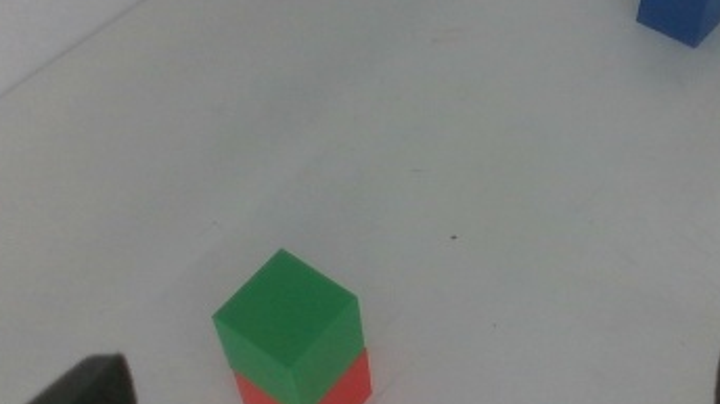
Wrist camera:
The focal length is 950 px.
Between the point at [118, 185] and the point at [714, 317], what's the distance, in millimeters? 414 mm
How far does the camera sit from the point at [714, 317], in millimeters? 553 mm
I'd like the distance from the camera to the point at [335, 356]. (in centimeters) 46.0 cm
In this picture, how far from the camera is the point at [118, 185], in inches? 27.2 in
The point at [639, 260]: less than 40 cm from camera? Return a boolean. False
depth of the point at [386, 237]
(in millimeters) 629 mm
